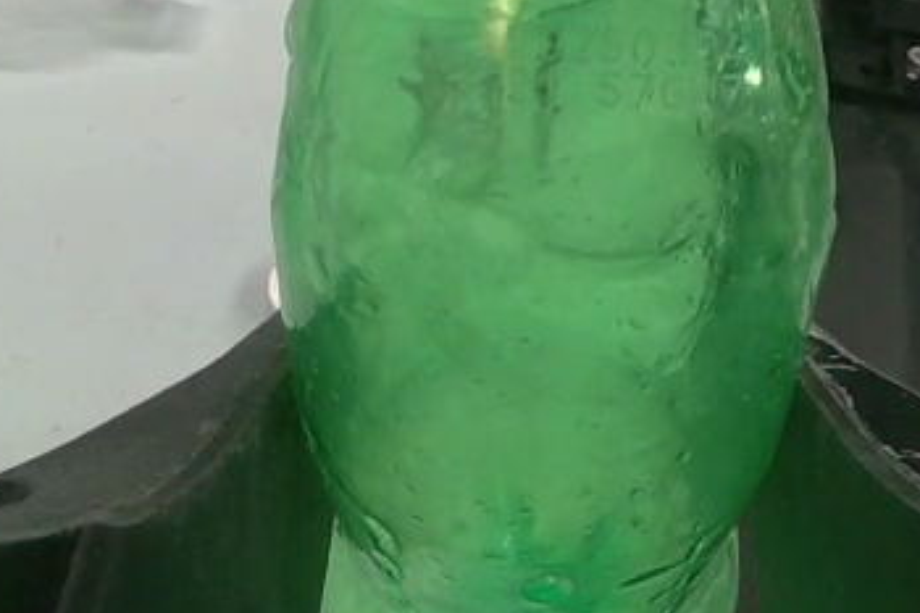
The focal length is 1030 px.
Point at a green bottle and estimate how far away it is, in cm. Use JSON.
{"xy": [558, 193], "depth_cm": 8.5}
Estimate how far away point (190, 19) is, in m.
0.42
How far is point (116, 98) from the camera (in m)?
0.39
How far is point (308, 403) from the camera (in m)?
0.11
